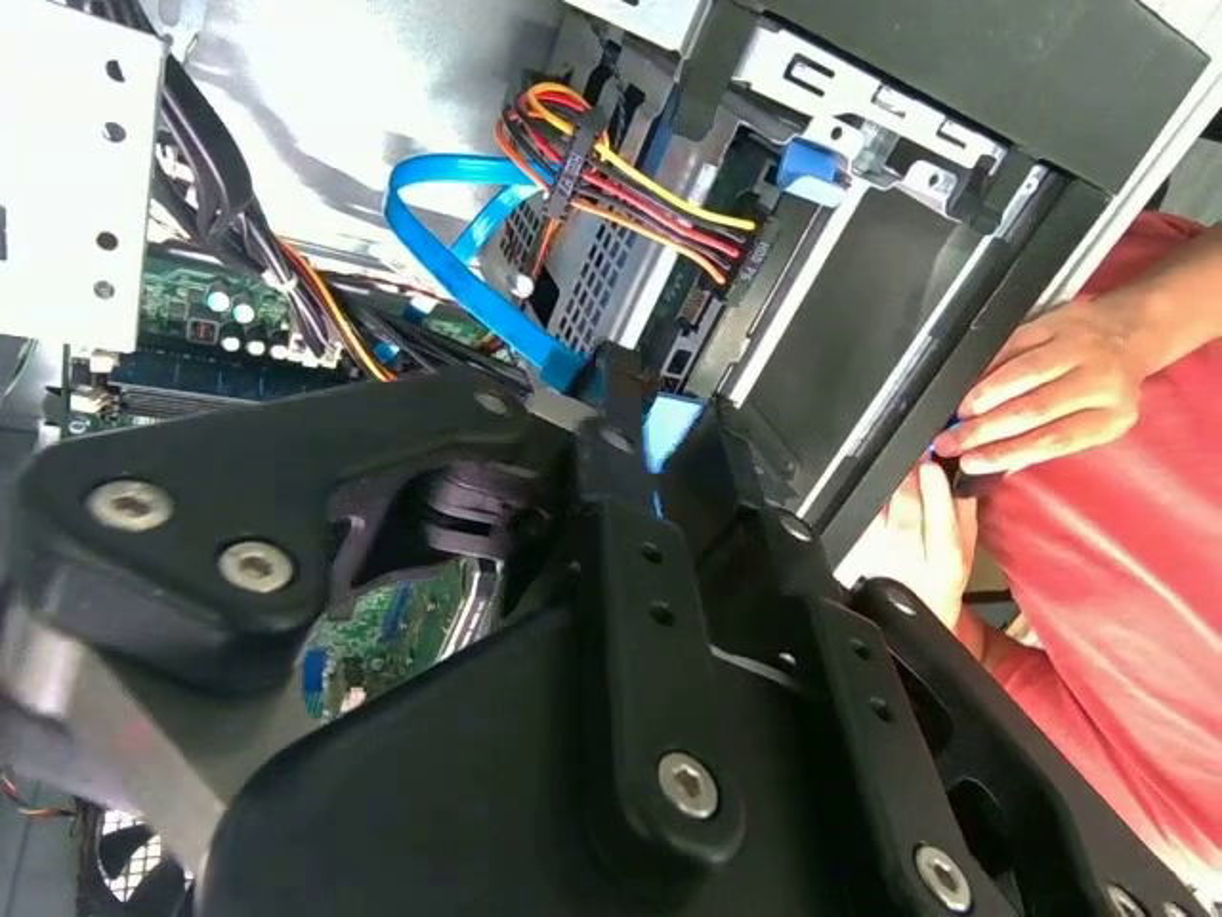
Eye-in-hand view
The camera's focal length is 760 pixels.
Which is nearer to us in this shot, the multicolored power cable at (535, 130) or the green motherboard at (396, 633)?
The multicolored power cable.
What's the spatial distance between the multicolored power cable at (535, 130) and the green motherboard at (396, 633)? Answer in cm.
31.5 centimeters.
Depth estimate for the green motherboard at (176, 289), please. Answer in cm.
28.7 centimeters.
